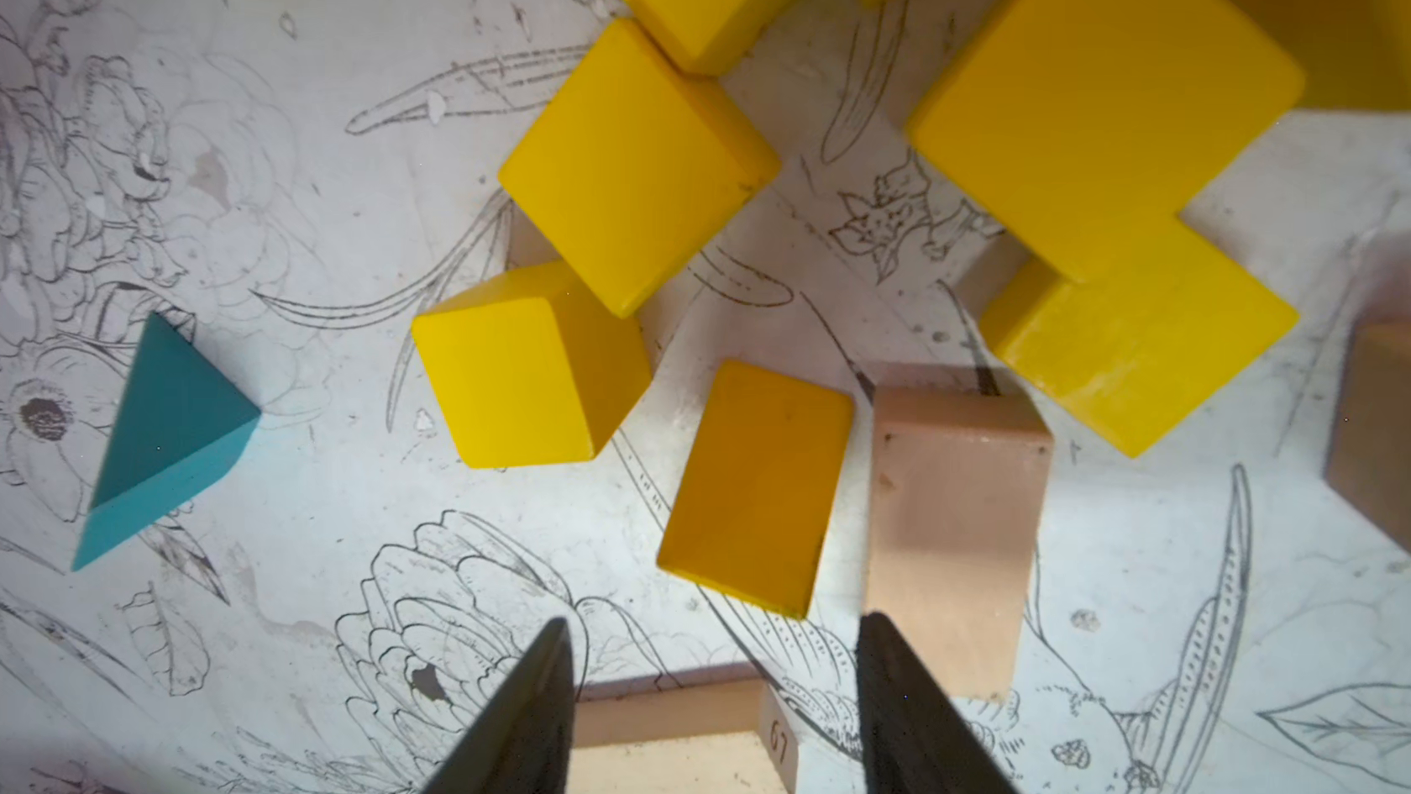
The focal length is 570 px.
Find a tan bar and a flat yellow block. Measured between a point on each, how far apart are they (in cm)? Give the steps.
Tan bar: pixel (673, 744), depth ≈ 14.6 cm
Flat yellow block: pixel (757, 485), depth ≈ 11.2 cm
Difference across the image ≈ 7.3 cm
Depth difference = 14.6 - 11.2 = 3.4 cm
Total distance = sqrt(difference across the image^2 + depth difference^2) = sqrt(7.3^2 + 3.4^2) = 8.1 cm
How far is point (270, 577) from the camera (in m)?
0.189
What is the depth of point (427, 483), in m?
0.157
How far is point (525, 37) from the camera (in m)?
0.111
